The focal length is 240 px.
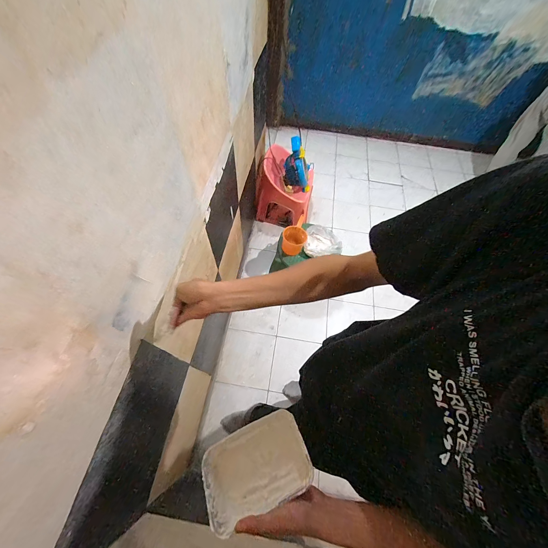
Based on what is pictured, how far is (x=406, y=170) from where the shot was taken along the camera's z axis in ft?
6.977

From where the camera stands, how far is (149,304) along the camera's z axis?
517 millimetres

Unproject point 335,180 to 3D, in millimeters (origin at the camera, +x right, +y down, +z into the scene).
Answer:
(524, -803, 2068)

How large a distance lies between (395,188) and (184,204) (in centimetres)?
198.9

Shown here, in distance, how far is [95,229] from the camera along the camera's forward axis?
34.2 cm

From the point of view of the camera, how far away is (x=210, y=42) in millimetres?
584

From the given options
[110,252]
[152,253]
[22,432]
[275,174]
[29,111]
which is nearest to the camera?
[29,111]

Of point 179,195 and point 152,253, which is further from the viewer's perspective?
point 179,195

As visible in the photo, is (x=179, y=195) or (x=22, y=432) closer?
(x=22, y=432)

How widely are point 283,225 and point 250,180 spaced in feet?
1.430

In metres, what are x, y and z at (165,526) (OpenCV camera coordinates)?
(-0.261, 0.606, 0.579)

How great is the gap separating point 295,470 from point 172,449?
89.6 cm

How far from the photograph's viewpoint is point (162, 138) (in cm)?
47.0

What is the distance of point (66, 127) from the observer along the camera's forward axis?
279 mm

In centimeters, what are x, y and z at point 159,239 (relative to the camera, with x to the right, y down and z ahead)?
(-24.6, -7.5, 52.0)

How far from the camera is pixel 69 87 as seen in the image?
0.272 metres

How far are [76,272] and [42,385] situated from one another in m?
0.144

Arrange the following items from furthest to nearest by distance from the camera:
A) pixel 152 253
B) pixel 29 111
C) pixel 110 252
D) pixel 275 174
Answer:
1. pixel 275 174
2. pixel 152 253
3. pixel 110 252
4. pixel 29 111

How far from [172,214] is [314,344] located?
3.619 feet

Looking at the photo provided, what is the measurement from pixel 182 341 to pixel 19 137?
71.1 cm

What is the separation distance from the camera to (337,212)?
1883 mm

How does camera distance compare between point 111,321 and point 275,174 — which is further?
point 275,174

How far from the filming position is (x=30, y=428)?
0.293 metres
